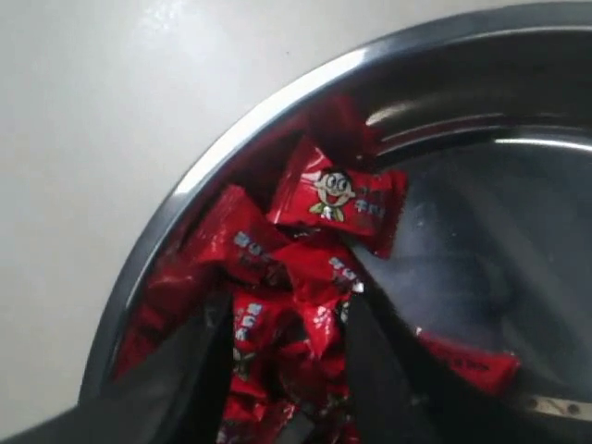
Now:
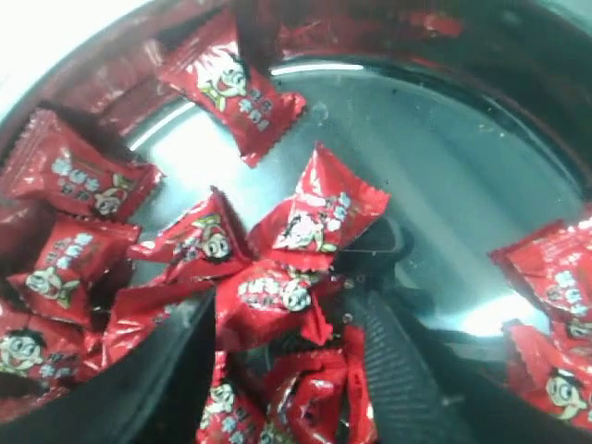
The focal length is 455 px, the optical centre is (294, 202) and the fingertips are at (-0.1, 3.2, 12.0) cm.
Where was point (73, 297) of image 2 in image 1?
[251, 369]
